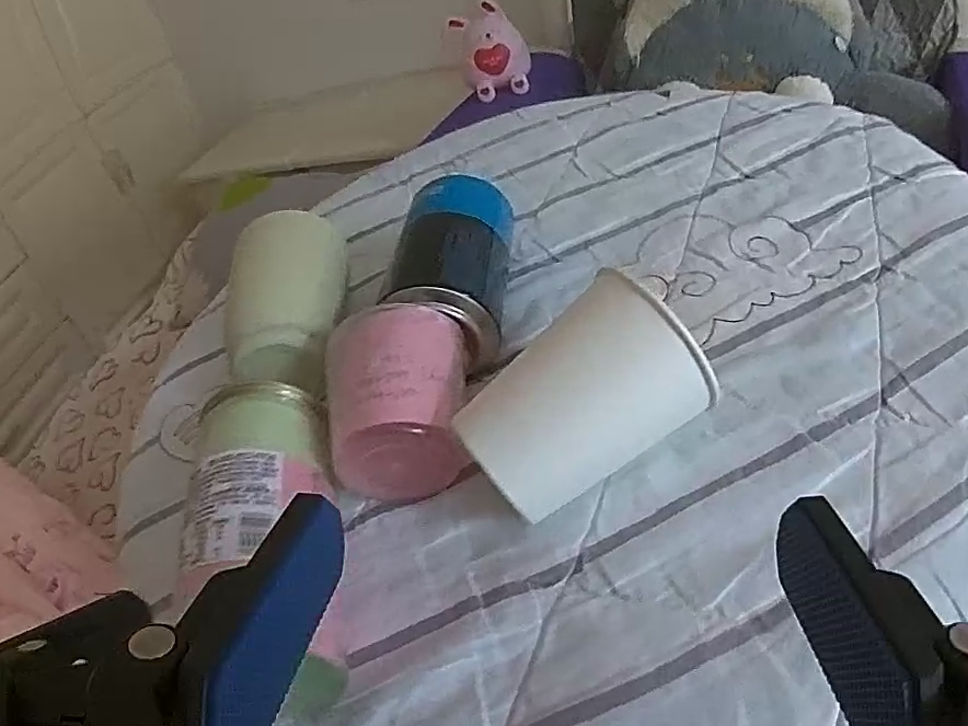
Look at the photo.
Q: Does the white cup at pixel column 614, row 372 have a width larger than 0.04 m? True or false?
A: true
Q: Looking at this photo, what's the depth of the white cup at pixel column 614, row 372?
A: 0.243 m
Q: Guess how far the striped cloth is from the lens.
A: 0.194 m
